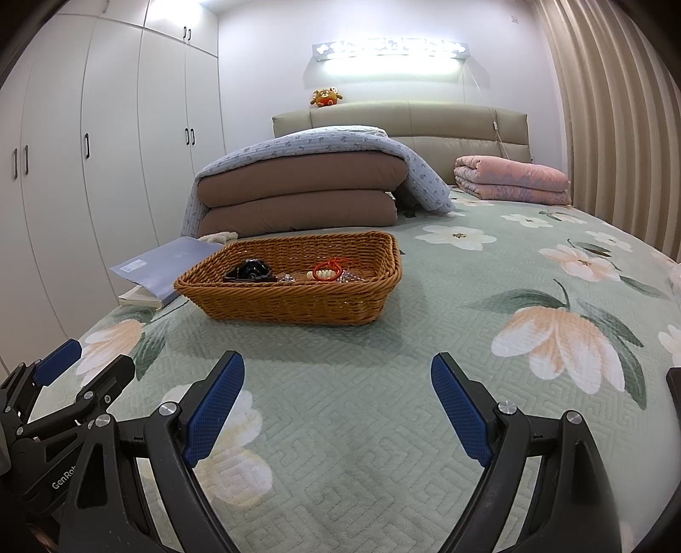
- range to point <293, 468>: 6 in
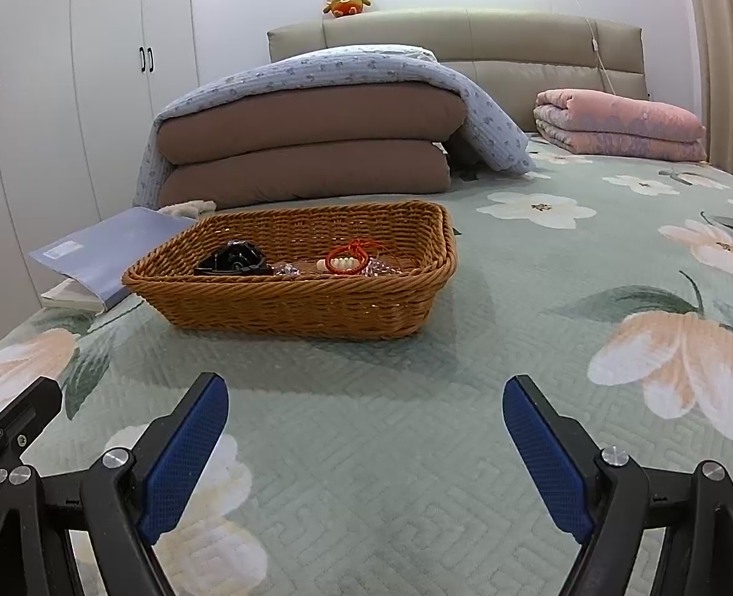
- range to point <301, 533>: 6 in
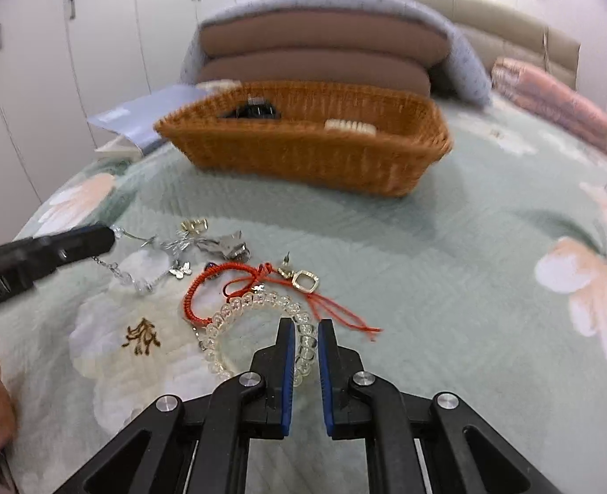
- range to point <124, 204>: 10 in
